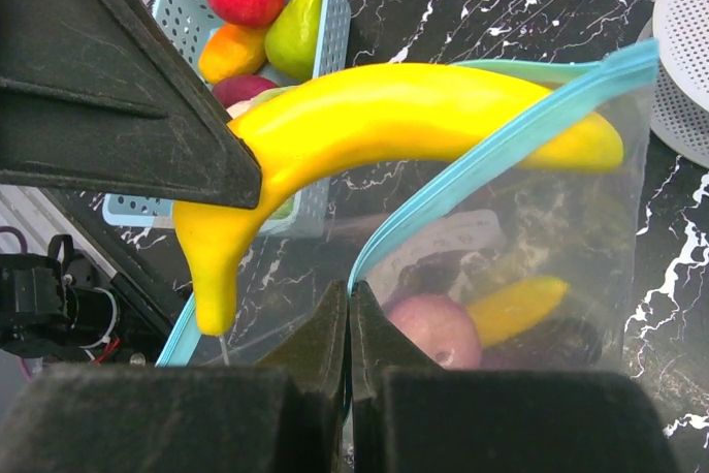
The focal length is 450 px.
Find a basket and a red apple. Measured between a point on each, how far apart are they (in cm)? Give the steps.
Basket: at (188, 21), depth ≈ 53.5 cm
Red apple: at (246, 0), depth ≈ 42.0 cm
Offset in the image plane ≈ 10.4 cm
Depth offset = 53.5 - 42.0 = 11.5 cm
Straight-line distance = √(offset in the image plane² + depth offset²) = √(10.4² + 11.5²) = 15.5 cm
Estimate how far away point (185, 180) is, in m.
0.130
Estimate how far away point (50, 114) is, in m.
0.116
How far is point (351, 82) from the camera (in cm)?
13.7
